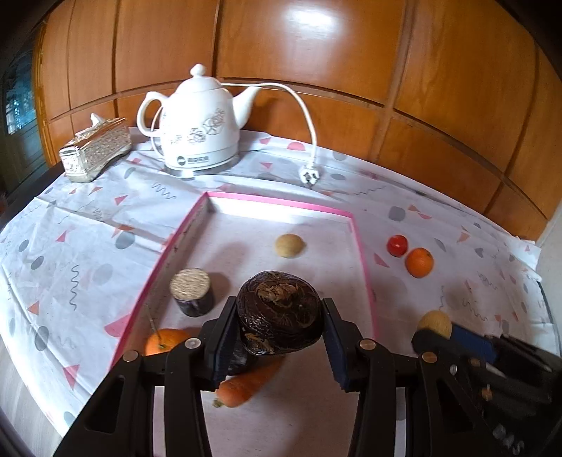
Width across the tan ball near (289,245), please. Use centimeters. 3.2 cm.
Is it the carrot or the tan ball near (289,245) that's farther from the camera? The tan ball.
